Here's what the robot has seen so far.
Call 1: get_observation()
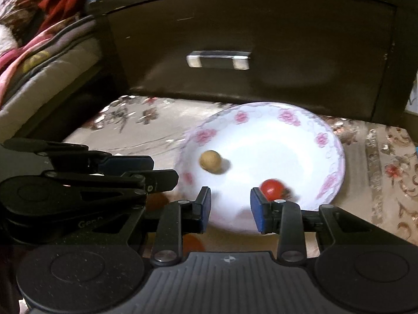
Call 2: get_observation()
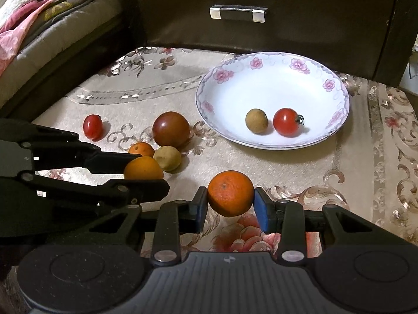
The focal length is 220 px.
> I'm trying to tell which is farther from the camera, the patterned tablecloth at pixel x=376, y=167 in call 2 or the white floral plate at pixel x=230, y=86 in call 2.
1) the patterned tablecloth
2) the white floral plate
2) the white floral plate
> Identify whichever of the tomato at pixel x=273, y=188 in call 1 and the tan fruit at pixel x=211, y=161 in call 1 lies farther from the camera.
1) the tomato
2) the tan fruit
2) the tan fruit
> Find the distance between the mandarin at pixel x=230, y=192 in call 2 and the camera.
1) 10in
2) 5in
2) 5in
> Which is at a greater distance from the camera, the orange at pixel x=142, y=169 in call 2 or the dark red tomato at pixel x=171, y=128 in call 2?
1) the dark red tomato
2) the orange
1) the dark red tomato
